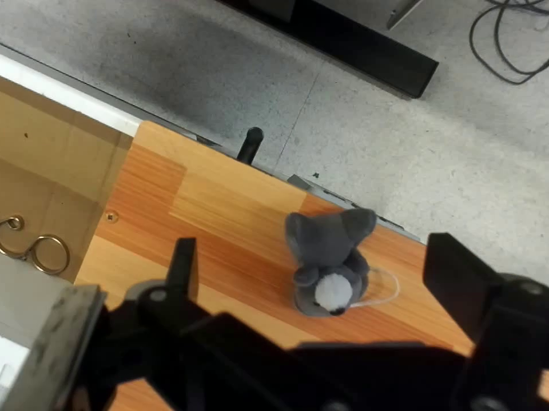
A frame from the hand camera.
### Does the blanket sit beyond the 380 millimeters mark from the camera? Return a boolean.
This photo doesn't show any blanket.

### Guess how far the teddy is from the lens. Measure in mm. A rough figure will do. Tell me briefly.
Around 213 millimeters.

